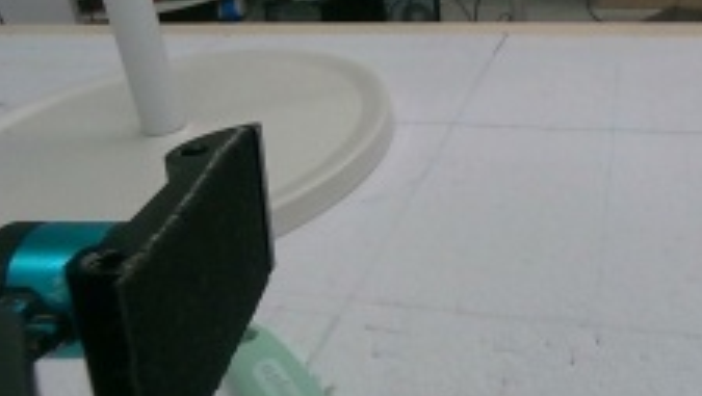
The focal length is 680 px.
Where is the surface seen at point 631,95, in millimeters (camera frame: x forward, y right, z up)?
(313, 137, 50)

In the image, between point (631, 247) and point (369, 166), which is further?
point (369, 166)

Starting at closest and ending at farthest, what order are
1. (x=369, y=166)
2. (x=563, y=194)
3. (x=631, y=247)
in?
(x=631, y=247), (x=563, y=194), (x=369, y=166)

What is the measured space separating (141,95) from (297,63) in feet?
0.31

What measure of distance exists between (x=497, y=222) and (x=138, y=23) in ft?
0.57

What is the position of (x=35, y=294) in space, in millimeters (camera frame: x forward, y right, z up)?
(77, -32, -10)

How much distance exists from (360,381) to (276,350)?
0.03 meters

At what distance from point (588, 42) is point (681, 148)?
138 millimetres

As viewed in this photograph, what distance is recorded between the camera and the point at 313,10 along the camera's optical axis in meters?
1.71

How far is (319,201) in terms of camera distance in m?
0.26

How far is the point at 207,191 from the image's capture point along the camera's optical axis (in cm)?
8.4

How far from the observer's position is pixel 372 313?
21.2cm

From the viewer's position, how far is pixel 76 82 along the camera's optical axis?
44.1 cm

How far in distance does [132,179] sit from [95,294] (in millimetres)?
228

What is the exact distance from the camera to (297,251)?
247 mm

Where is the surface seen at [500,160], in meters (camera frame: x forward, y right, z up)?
(0.279, 0.063, 0.016)

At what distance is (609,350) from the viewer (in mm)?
181

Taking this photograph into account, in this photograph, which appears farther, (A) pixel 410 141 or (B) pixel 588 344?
(A) pixel 410 141

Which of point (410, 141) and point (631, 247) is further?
point (410, 141)

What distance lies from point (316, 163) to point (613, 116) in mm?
137

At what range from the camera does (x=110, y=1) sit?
11.46 inches

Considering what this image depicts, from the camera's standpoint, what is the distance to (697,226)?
21.9 cm

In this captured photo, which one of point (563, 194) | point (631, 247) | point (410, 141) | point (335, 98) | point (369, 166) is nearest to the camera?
point (631, 247)
